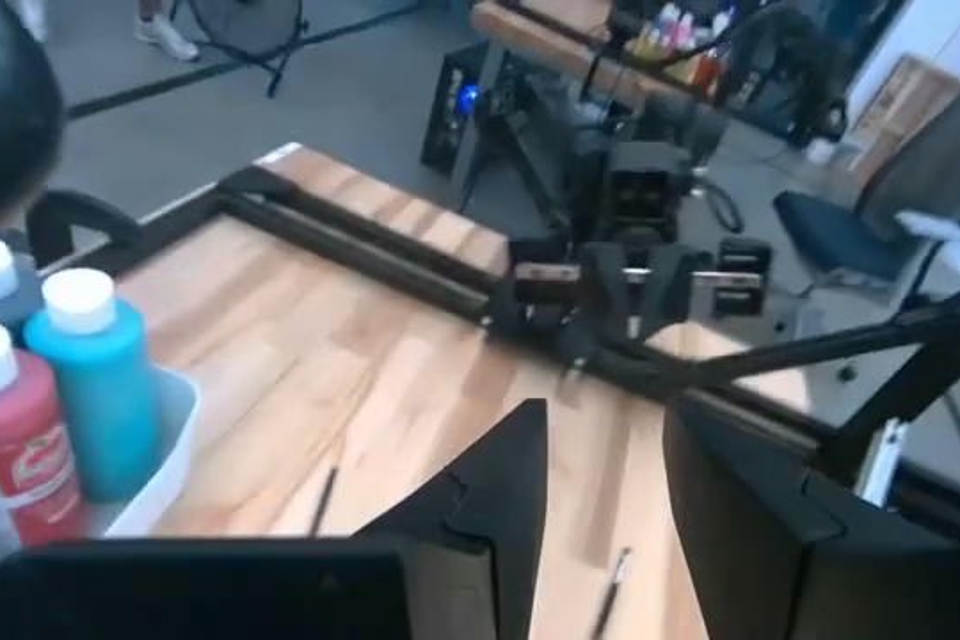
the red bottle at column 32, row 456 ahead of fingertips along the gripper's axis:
14.1 centimetres.
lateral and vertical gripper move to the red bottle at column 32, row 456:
Left 26.9 centimetres and down 9.9 centimetres.
